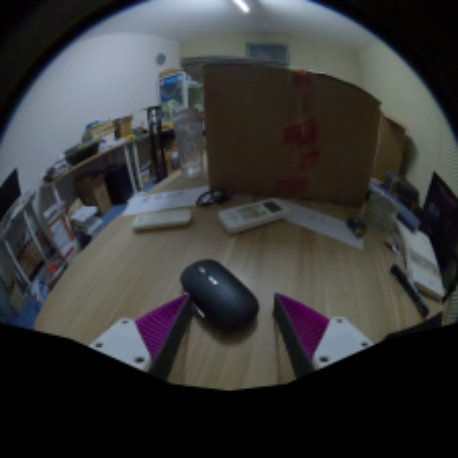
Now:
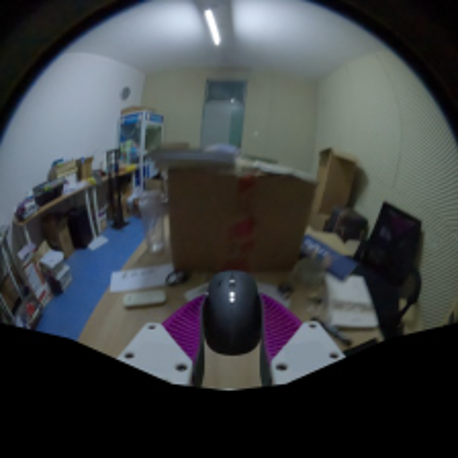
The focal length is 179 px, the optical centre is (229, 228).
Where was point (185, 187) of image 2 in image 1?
[225, 79]
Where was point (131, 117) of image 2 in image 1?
[171, 78]
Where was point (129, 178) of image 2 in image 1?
[173, 135]
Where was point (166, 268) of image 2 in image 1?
[200, 190]
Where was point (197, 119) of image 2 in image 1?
hidden
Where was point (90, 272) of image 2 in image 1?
hidden
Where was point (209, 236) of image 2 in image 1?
[258, 140]
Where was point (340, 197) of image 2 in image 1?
[392, 163]
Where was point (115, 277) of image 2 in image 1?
[134, 201]
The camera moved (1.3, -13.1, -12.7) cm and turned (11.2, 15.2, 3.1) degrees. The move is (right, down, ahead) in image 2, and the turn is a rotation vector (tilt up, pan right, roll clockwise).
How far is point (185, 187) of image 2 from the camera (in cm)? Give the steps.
Match in image 1: (225, 79)
Lens distortion: too large to triangulate
Depth ≈ 42.3 cm
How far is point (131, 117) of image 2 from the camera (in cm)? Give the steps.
Match in image 1: (171, 78)
Lens distortion: too large to triangulate
Depth ≈ 245.7 cm
